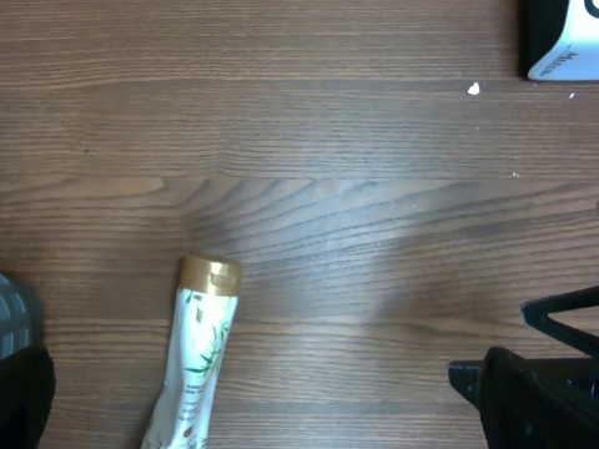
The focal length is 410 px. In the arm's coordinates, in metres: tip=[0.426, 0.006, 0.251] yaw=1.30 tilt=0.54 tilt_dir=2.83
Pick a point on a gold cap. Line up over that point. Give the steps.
Gold cap: pixel (211, 275)
Where the gripper would land: (253, 289)
Offset right in the picture ≈ -0.032 m
Offset up in the picture ≈ 0.014 m
Picture right, in the arm's axes = (cos(yaw), sin(yaw)) = (cos(1.30), sin(1.30)) = (0.267, 0.964)
Picture up, in the arm's axes = (-sin(yaw), cos(yaw)) = (-0.964, 0.267)
Move = offset right × picture right + offset up × picture up = -0.032 × (0.267, 0.964) + 0.014 × (-0.964, 0.267) = (-0.022, -0.027) m
Goal = tip + move = (0.426, 0.006) + (-0.022, -0.027) = (0.404, -0.021) m
Distance to move = √((-0.022)² + (-0.027)²) = 0.035 m
Lined up before the move (within 0.02 m)? 0.035 ≥ 0.02, so no
